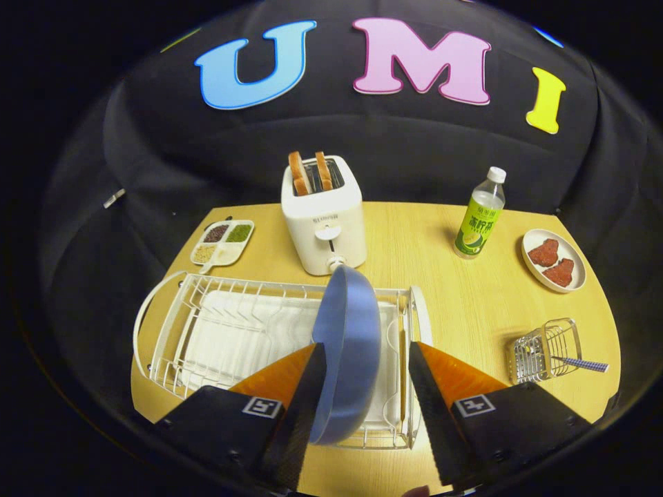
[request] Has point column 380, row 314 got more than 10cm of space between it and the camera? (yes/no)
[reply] yes
